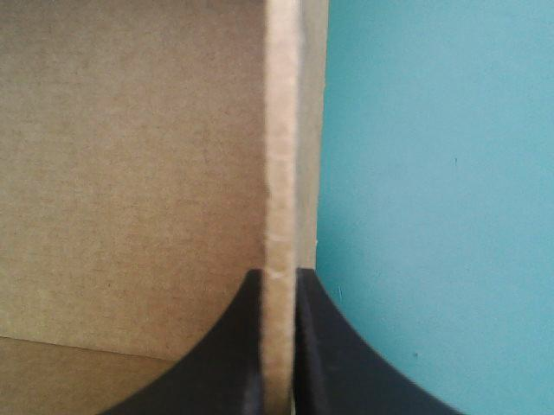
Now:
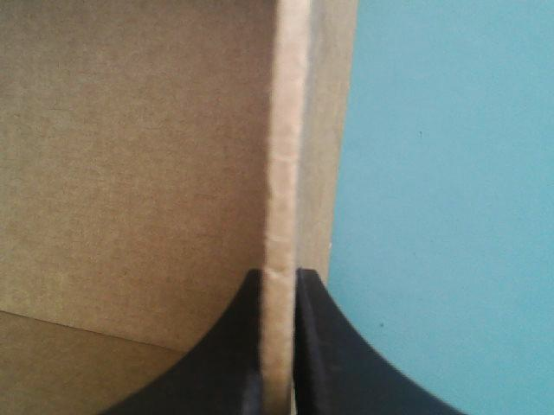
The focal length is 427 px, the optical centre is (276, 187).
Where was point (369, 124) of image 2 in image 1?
[395, 147]
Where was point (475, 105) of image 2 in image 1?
[506, 123]
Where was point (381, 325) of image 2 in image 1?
[411, 347]
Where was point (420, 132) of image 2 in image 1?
[448, 153]
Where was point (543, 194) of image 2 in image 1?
out of view
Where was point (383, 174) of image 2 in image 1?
[410, 195]
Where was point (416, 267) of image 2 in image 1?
[448, 288]
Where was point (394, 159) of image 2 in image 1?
[422, 180]
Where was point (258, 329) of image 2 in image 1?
on the gripper
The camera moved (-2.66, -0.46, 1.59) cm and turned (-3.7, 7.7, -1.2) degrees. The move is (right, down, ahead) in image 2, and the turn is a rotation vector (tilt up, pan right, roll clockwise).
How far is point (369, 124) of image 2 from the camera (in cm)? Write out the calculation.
Match in image 1: (395, 147)
Lens distortion: small
Corrected for the turn = (395, 147) rotated by (3.7, -7.7, 1.2) degrees = (337, 122)
Parallax in x = 337 - 369 = -32 px
Pixels from centre = 337 - 276 = 61 px
Depth = (focal length · move right - pixels from centre · move ahead) / parallax = (427 · (-2.66) - 61 · 1.59) / (-32) = (-1135.82 - 96.99) / (-32) = -1232.81 / (-32) = 38.5 cm
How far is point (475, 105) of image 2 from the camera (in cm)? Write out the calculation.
Match in image 1: (506, 123)
Lens distortion: small
Corrected for the turn = (506, 123) rotated by (3.7, -7.7, 1.2) degrees = (440, 103)
Parallax in x = 440 - 475 = -35 px
Pixels from centre = 440 - 276 = 164 px
Depth = (focal length · move right - pixels from centre · move ahead) / parallax = (427 · (-2.66) - 164 · 1.59) / (-35) = (-1135.82 - 260.76) / (-35) = -1396.58 / (-35) = 39.9 cm
